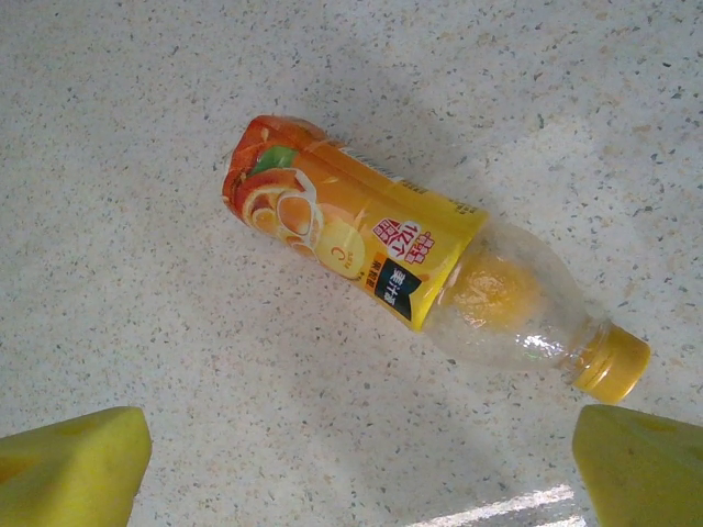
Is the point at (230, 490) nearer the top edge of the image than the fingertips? no
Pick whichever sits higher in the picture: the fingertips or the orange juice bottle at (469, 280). the orange juice bottle at (469, 280)
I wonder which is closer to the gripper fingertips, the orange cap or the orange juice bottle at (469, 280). the orange juice bottle
